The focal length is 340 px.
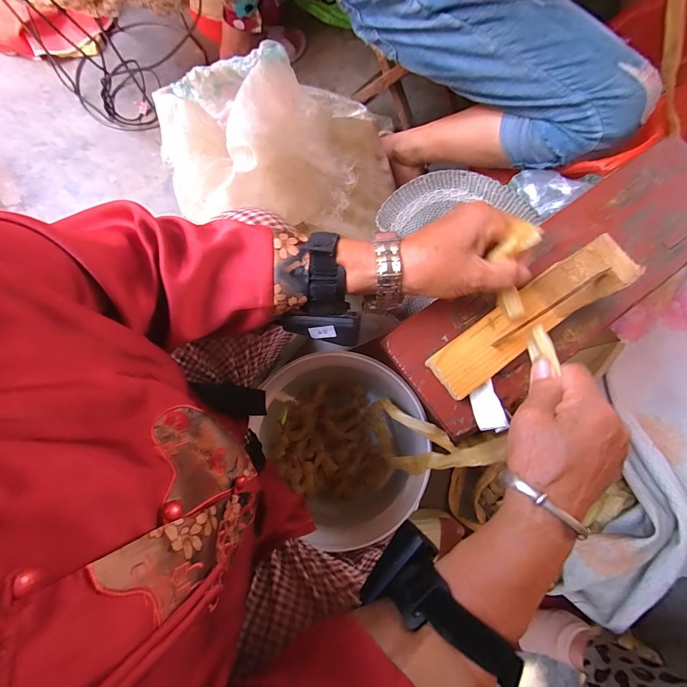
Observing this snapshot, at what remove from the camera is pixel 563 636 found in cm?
53.3

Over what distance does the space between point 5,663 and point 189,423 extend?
156 millimetres

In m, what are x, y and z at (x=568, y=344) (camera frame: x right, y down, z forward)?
(0.215, 0.001, 0.327)

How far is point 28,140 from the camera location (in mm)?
874

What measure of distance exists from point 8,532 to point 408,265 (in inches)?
10.38

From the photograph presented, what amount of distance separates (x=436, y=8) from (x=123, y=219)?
1.631 feet

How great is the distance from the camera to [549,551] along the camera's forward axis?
0.213 m

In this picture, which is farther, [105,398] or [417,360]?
[417,360]

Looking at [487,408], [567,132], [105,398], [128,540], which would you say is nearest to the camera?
[128,540]

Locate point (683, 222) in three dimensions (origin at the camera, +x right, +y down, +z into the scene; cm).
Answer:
(34.6, -12.3, 34.9)

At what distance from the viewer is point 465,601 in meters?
0.212

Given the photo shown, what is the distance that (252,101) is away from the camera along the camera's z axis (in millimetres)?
418

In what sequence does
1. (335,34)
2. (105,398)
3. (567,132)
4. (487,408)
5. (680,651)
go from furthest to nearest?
(335,34) > (680,651) > (567,132) > (487,408) > (105,398)

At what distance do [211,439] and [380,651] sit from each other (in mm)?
188

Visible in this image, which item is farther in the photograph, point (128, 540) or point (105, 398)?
point (105, 398)

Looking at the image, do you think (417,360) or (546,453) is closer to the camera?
(546,453)

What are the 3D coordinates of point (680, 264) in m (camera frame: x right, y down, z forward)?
(0.330, -0.077, 0.336)

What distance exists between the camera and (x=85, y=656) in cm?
14.9

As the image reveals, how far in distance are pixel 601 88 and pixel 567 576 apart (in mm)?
715

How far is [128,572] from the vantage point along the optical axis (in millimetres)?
183

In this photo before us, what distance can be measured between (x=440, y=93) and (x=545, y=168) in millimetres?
533

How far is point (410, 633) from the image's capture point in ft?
0.696

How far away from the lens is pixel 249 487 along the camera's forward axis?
0.312 meters
